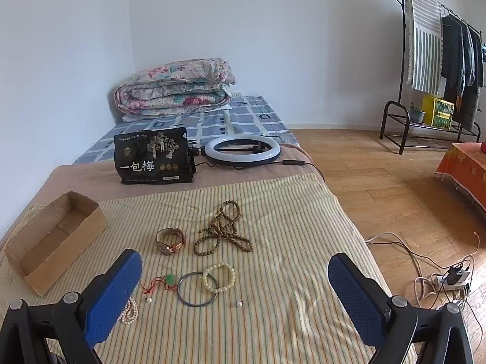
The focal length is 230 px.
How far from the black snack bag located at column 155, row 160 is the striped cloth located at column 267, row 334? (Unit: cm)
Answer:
51.8 cm.
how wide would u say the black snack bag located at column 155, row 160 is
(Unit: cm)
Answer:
15.2 cm.
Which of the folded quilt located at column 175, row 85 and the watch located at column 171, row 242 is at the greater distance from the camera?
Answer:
The folded quilt.
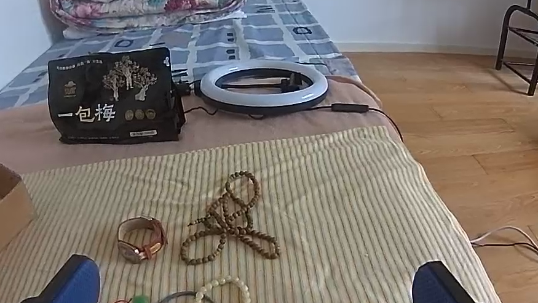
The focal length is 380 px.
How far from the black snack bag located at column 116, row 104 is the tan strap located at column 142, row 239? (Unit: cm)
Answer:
26.8 cm.
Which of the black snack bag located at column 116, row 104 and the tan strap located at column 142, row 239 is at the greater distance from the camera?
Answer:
The black snack bag.
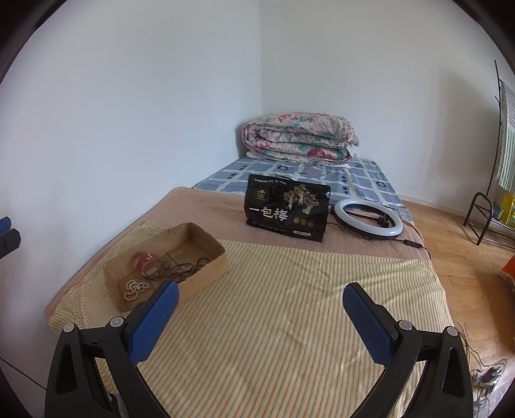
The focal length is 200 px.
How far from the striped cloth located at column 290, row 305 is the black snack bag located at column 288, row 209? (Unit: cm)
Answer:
26.6 cm.
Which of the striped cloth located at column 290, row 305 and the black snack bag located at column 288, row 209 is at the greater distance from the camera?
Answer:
The black snack bag.
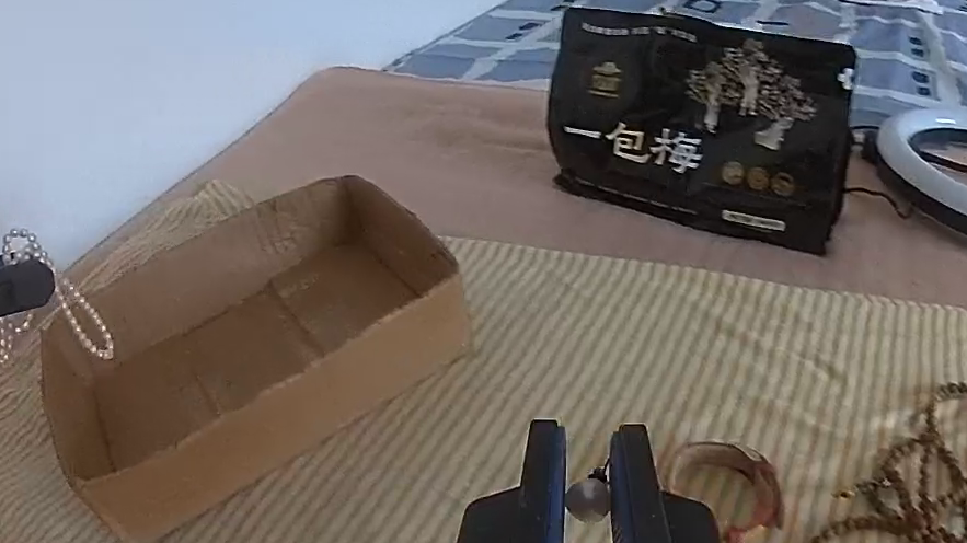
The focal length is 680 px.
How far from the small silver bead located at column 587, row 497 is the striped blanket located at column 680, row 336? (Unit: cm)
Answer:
30.1 cm.
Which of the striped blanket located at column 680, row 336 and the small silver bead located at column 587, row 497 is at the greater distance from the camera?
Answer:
The striped blanket.
